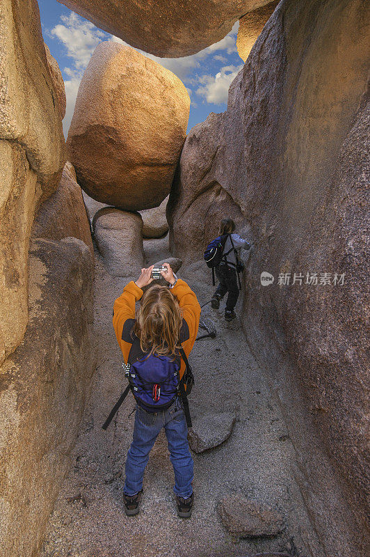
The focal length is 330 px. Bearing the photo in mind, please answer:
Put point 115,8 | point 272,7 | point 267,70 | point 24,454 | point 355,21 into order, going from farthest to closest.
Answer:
point 272,7 → point 267,70 → point 115,8 → point 355,21 → point 24,454

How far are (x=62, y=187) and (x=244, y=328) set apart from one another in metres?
2.53

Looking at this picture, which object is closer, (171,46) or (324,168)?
(324,168)

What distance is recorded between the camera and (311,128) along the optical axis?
220 centimetres

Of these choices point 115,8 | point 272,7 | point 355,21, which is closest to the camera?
point 355,21

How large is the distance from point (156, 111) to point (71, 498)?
192 inches

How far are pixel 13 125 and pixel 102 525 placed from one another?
6.81 feet

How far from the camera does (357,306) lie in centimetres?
150

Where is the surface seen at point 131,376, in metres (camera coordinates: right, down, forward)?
(-0.26, 0.47, 1.56)

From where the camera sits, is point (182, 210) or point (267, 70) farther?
point (182, 210)

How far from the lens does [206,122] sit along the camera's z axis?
15.9 feet

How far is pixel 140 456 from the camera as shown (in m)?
1.74

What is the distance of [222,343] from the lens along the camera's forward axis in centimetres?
334

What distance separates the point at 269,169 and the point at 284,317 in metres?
1.40

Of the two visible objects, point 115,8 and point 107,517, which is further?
point 115,8

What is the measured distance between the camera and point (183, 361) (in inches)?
68.6

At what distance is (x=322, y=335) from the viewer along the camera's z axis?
5.74 ft

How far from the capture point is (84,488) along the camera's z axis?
1.93 metres

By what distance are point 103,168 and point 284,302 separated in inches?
159

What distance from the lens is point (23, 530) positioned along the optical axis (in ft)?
4.79

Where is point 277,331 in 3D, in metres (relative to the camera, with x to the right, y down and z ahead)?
(0.70, 0.40, 2.46)

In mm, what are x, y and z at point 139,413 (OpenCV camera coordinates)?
(-238, 704, 1701)

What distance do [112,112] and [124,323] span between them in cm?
408
